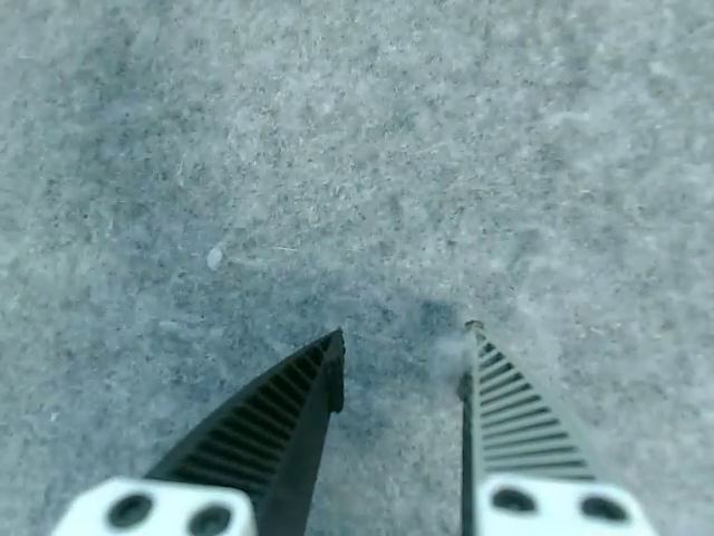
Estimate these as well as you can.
Work out how far pixel <169, 199> is from pixel <276, 176>. [centimeters] No need to be exact. Say it as you would aloud. three centimetres
Find the depth of pixel <625, 82>. [centimeters] No need to be exact. Say it as you would aloud. thirteen centimetres
In this image, which is closer: pixel <147, 287> or pixel <711, 284>? pixel <711, 284>
Tell me how far into the scene pixel <437, 255> sits, measured from the camera. [centimeters] No need to be exact. Say it as you would aloud. fourteen centimetres
How much distance separates the camera from pixel <276, 176>, in centimeters? No need to be exact. Say it as you would aloud. fourteen centimetres
How far away from the viewer does pixel <358, 322> sit, in centimeters? No need to be exact. Say it as you would aloud. fourteen centimetres
